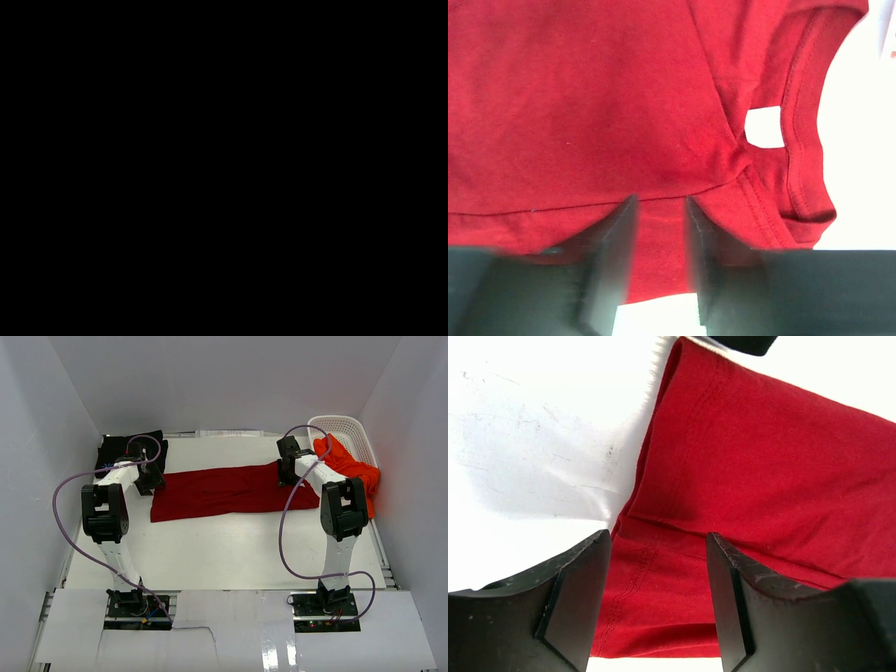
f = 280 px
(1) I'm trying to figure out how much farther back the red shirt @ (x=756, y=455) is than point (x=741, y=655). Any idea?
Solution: 8.1 cm
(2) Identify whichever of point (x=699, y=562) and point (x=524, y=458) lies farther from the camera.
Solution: point (x=699, y=562)
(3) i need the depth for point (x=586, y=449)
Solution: 14.1 cm
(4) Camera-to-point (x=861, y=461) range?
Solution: 17.8 cm
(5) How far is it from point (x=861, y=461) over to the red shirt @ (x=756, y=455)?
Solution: 7.9 cm
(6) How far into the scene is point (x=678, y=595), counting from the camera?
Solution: 18.9 cm
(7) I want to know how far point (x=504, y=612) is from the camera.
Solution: 5.6 cm
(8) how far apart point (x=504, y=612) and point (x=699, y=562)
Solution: 13.7 cm
